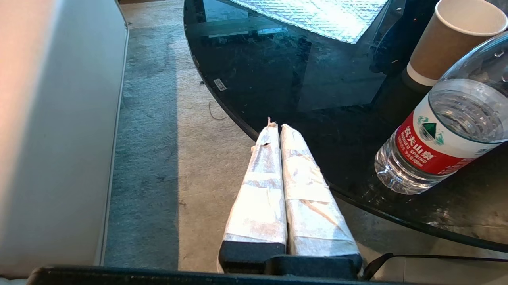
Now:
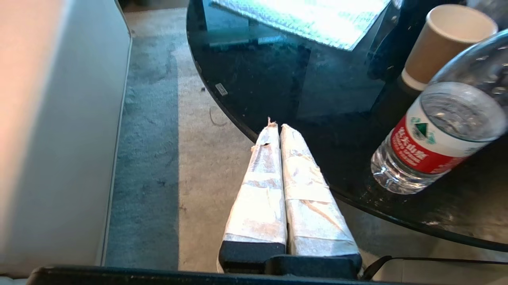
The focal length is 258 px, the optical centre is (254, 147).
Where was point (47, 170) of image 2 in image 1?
[42, 168]
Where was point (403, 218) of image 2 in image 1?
[407, 218]
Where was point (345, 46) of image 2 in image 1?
[348, 38]
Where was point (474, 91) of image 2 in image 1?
[487, 89]
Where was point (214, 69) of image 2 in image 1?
[213, 64]
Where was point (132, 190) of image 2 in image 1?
[131, 185]
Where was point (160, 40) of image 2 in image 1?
[158, 32]
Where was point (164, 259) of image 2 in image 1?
[164, 254]
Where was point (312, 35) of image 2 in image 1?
[313, 28]
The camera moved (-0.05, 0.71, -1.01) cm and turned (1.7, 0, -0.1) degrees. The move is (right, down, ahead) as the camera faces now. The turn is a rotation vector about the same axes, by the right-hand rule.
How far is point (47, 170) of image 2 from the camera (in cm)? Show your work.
Match in image 1: (42, 168)
Lens distortion: small
With the camera's turn undone = (42, 168) rotated by (-1.7, 0, 0.1) degrees = (41, 175)
Parallax in x = 41 - 47 = -6 px, too small to triangulate
Depth by eye ≈ 39.1 cm
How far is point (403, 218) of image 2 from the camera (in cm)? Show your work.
Match in image 1: (407, 218)
Lens distortion: small
With the camera's turn undone = (407, 218) rotated by (-1.7, 0, 0.1) degrees = (408, 227)
Parallax in y = 227 - 218 = 9 px, too small to triangulate
Depth by eye ≈ 28.4 cm
